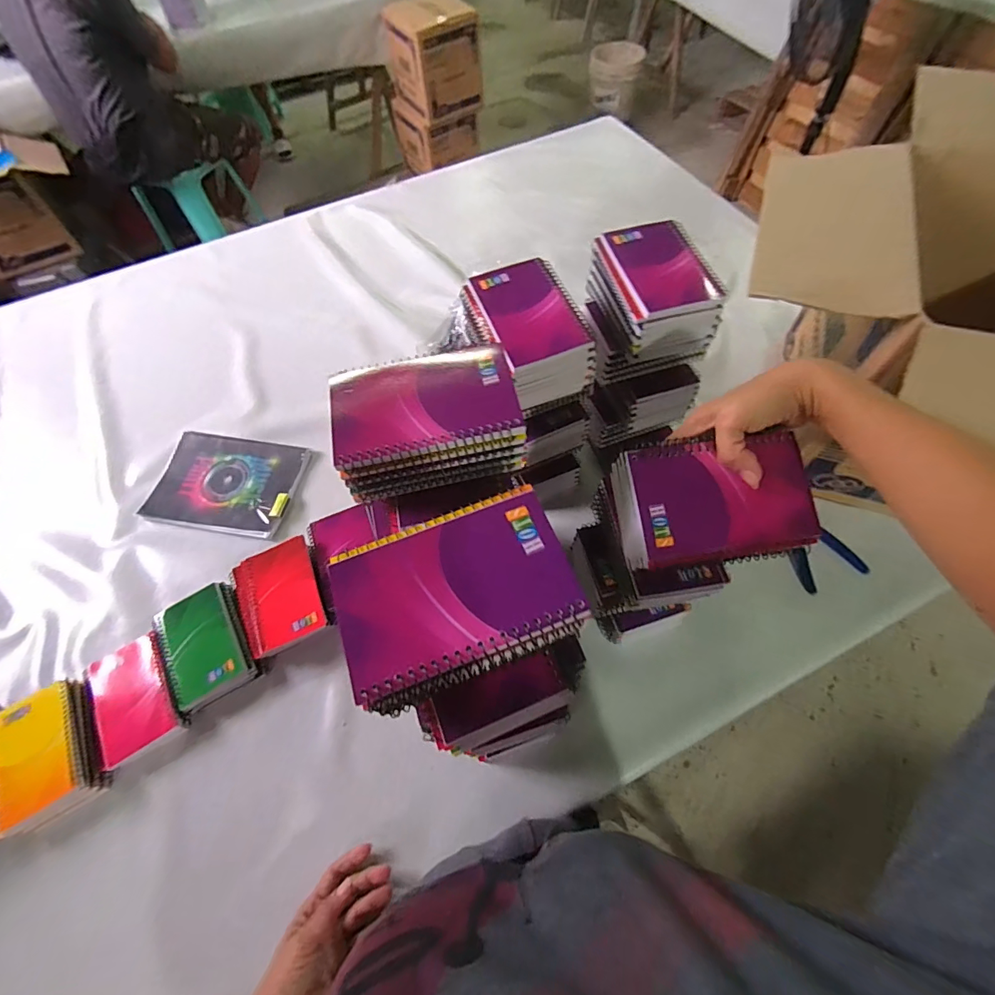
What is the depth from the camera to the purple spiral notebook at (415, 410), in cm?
32.2
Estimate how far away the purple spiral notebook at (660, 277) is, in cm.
46.8
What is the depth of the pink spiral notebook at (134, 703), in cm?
54.7
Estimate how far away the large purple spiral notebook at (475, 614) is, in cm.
25.6
